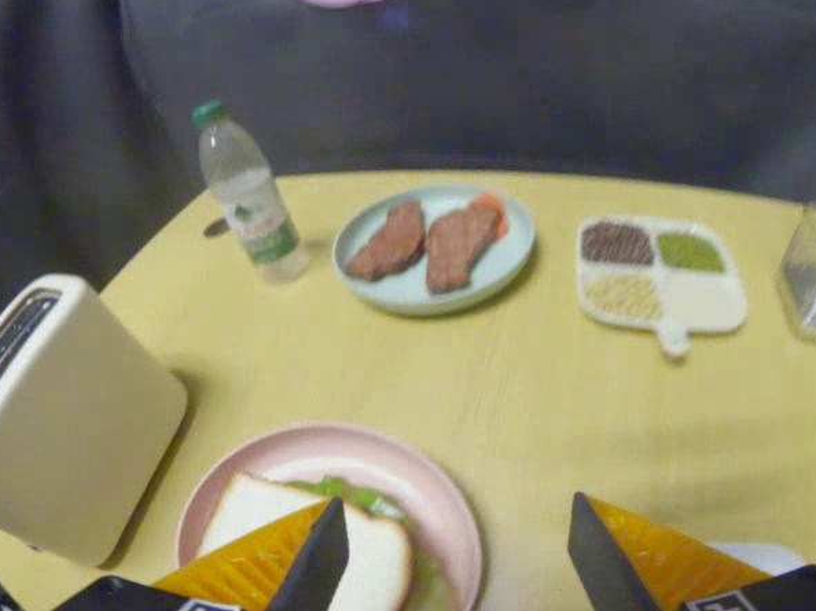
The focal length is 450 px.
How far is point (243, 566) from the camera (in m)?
0.090
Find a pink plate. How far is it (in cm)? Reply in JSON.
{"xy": [308, 453], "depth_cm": 30.2}
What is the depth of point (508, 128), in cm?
60.9
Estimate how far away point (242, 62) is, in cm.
56.5
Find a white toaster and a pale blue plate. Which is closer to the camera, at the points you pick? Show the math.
White toaster: at (95, 394), depth ≈ 24.2 cm
Pale blue plate: at (400, 295), depth ≈ 42.7 cm
Comparison: 24.2 < 42.7
Answer: white toaster
